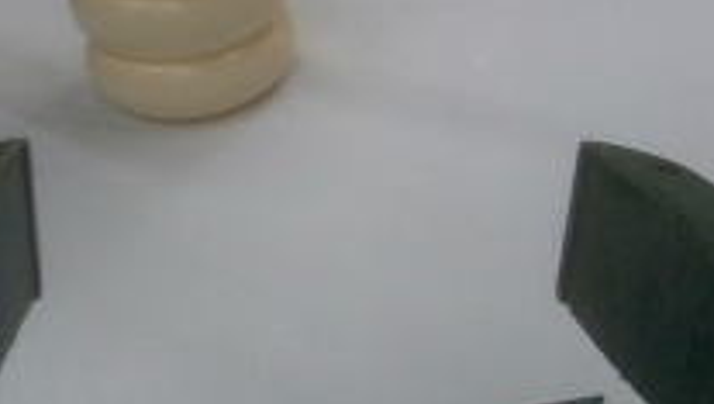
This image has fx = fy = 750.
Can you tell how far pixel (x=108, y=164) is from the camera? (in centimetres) 31.5
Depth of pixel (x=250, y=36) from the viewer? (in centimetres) 32.1
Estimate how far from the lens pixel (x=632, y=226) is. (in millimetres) 91
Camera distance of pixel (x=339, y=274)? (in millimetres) 266
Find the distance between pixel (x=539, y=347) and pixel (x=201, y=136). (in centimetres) 16.6
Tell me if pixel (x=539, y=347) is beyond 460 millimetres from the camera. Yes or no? no
